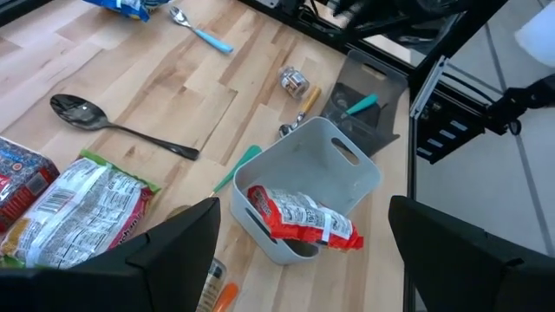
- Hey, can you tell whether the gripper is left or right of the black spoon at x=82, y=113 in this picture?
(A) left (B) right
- (B)
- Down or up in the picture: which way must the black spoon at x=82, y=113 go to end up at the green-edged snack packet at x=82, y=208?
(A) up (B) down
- (B)
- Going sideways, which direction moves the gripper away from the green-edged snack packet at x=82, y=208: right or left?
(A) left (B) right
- (B)
